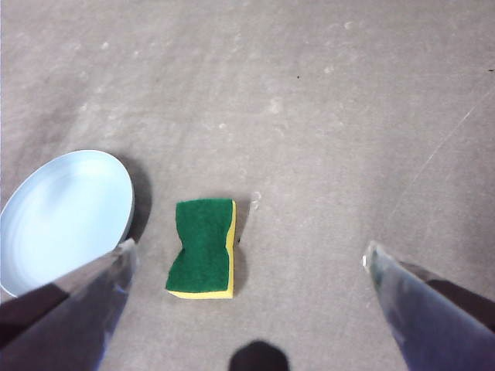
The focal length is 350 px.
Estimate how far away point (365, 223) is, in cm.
36.0
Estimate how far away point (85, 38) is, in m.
0.652
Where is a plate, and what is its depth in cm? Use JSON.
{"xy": [67, 216], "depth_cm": 46.1}
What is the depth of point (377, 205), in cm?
36.6
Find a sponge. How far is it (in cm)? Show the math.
Location: (202, 270)
Edges: (199, 299), (202, 199)
Apparent span = √((202 − 199)² + (299 − 199)²) = 100 px
Actual span ≈ 10.3 cm
Distance from the camera = focal length × actual span / apparent span = 350 × 10.3 / 100 = 36.1 cm
